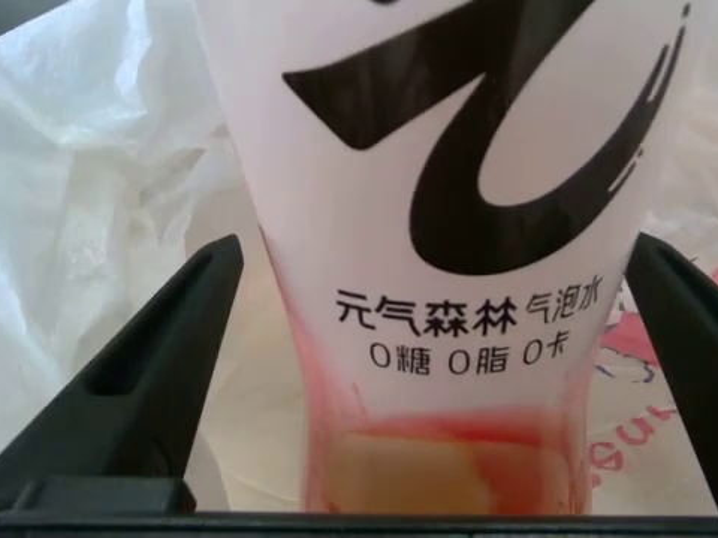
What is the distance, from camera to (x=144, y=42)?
12.3 cm

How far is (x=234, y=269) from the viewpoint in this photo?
113 millimetres

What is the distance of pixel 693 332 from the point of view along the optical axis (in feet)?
0.29

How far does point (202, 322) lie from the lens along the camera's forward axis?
0.10 m

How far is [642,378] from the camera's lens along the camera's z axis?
0.17m

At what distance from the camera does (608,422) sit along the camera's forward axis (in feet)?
0.50

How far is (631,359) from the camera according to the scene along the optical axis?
17.8 cm
